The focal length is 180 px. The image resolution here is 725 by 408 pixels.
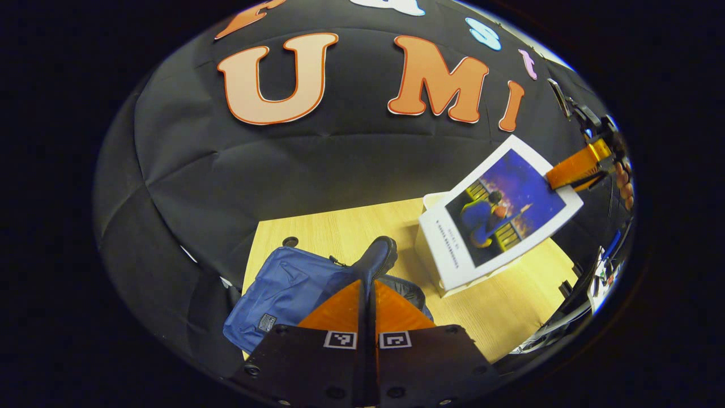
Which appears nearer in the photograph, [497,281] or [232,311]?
[232,311]

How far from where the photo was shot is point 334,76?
0.329 m

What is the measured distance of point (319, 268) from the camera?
39.1 cm

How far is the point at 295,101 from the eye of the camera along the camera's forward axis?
364 millimetres

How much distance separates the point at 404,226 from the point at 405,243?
0.082 metres

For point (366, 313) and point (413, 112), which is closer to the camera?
point (366, 313)

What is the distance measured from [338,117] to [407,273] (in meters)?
0.535

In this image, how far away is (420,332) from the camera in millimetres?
64

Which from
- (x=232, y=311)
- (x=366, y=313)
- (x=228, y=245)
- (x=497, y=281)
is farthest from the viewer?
(x=228, y=245)

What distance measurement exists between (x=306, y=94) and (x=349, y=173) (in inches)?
12.63

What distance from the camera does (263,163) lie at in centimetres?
48.3

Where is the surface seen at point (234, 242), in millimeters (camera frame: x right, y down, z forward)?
(-528, 148, 607)

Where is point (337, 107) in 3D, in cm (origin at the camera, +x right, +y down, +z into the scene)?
(-6.6, -30.8, 40.5)

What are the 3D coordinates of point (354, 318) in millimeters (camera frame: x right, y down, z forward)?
(-4, 70, 88)

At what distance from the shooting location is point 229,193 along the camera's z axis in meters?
0.515

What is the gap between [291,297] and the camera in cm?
32.1

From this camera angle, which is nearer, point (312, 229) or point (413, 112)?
point (413, 112)

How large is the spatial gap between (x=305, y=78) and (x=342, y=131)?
0.676ft

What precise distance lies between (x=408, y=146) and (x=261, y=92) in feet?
1.577

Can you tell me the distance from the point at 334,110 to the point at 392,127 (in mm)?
179

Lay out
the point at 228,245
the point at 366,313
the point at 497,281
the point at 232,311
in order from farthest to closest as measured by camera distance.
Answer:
1. the point at 228,245
2. the point at 497,281
3. the point at 232,311
4. the point at 366,313

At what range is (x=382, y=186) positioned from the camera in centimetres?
66.5

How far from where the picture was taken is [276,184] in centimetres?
55.4
